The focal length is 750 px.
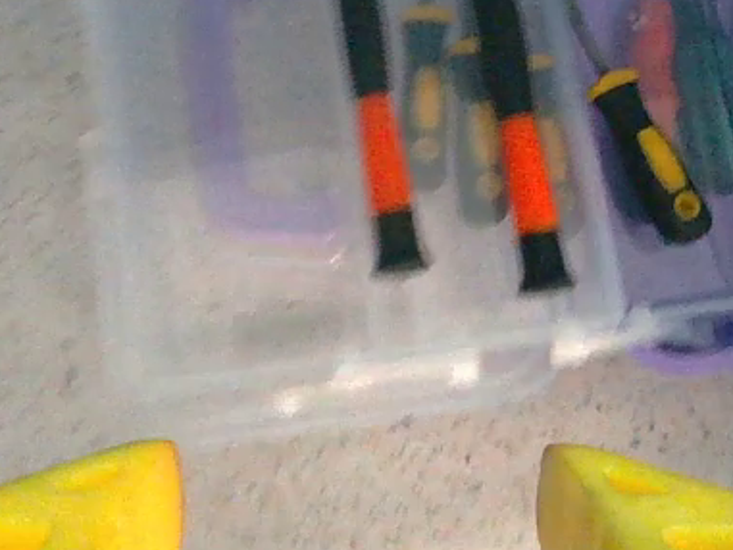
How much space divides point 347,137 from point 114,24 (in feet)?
0.369

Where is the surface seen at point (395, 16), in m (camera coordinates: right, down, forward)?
(0.009, -0.085, 0.240)

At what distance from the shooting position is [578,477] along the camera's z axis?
3.20 inches

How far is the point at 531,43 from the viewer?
215mm

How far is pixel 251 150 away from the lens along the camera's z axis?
0.315 meters

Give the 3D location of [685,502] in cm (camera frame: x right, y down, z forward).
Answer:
(3.1, 2.2, 7.6)

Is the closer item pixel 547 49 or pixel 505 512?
pixel 547 49

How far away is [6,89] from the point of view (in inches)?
12.05

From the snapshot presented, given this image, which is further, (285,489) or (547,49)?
(285,489)

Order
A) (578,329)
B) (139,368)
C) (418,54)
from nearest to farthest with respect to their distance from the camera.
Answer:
(578,329) < (418,54) < (139,368)

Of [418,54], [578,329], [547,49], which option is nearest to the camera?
[578,329]

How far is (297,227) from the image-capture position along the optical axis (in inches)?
12.36

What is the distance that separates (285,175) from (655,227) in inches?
5.81

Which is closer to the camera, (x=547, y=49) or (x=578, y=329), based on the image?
(x=578, y=329)

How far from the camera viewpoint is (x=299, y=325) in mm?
311

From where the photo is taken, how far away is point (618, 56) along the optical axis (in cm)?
33.0

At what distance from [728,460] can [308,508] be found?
0.581ft

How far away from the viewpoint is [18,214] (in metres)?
0.302

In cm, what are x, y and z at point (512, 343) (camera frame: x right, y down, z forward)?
(3.6, 1.6, 18.8)

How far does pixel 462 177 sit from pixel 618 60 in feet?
0.470

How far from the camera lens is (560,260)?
0.197 metres

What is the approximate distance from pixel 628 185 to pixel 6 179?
0.243 m

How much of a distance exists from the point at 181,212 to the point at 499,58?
15.9 centimetres
